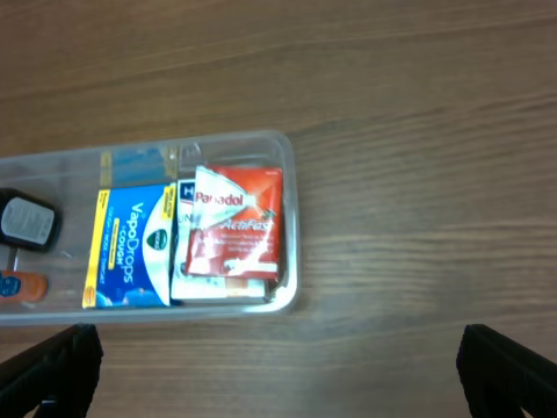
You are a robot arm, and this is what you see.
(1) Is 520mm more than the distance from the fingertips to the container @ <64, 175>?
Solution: yes
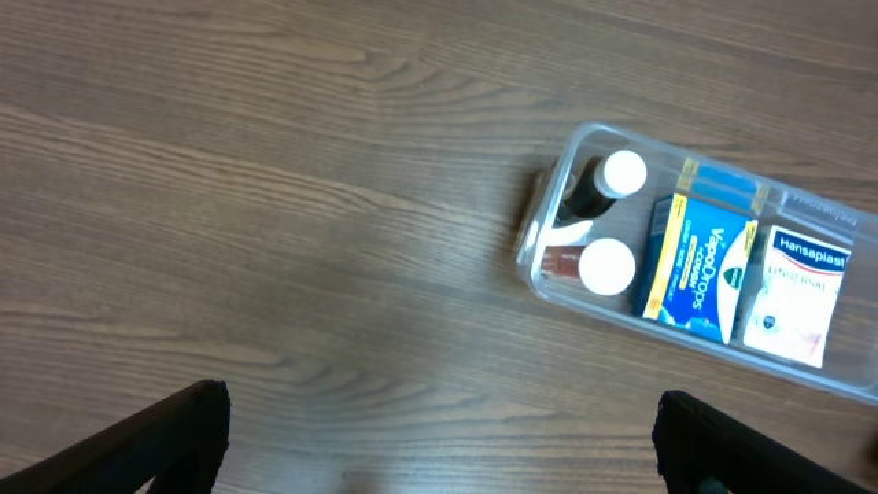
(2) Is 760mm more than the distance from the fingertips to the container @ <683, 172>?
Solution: yes
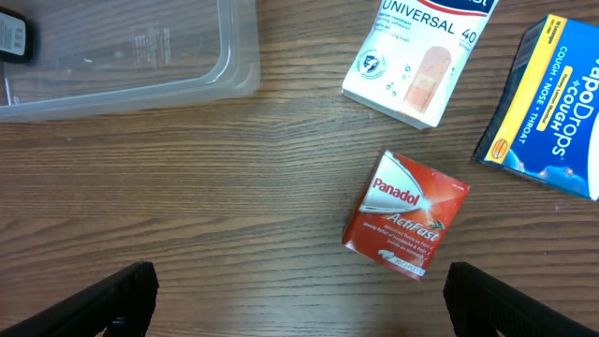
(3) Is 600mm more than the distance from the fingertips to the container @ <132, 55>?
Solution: yes
